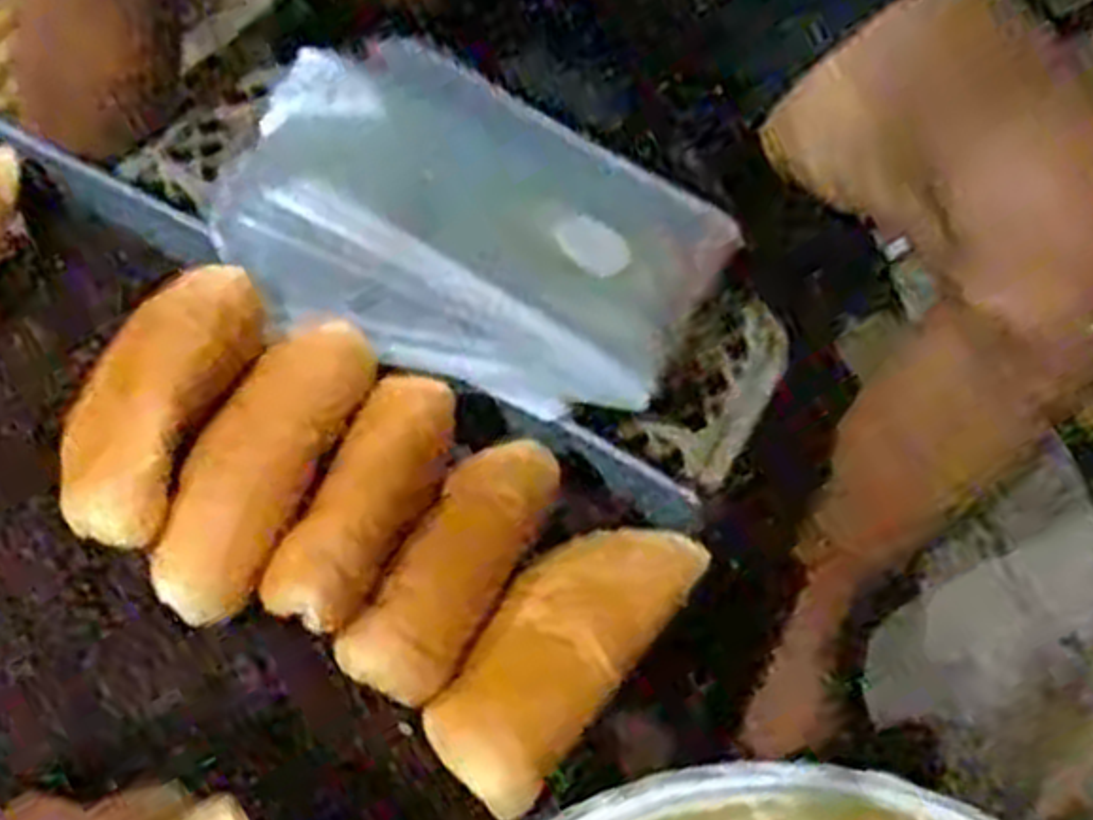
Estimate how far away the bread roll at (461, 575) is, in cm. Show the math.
Edge pixels: (540, 445), (371, 691)
True span ≈ 13.9 cm
Span in pixels = √((540 - 371)² + (691 - 445)²) = 298 px
Focal length ≈ 1500 px
Depth = focal length · true span / span in pixels = 1500 · 13.9 / 298 = 70.0 cm
